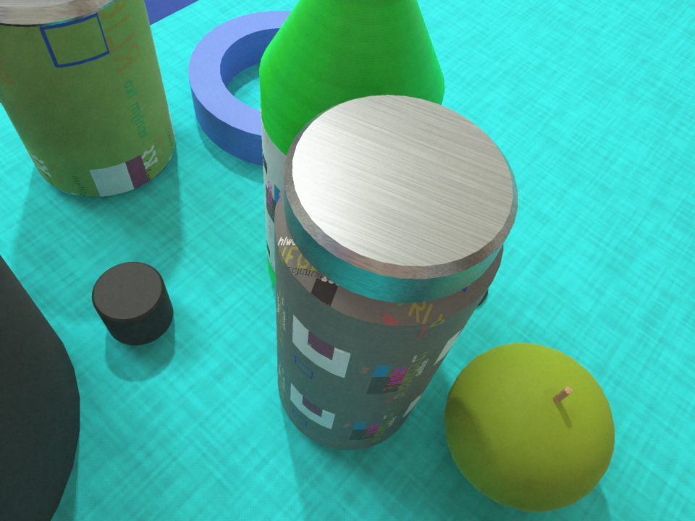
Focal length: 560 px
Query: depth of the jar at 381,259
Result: 12.1 cm
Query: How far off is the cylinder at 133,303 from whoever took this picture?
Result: 24.0 cm
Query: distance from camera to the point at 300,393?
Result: 20.1 cm
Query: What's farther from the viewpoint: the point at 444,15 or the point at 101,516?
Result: the point at 444,15
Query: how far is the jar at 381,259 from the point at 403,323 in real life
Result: 2.2 cm
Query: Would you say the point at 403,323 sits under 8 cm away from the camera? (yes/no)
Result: no
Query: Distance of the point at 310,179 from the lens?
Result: 13.1 cm
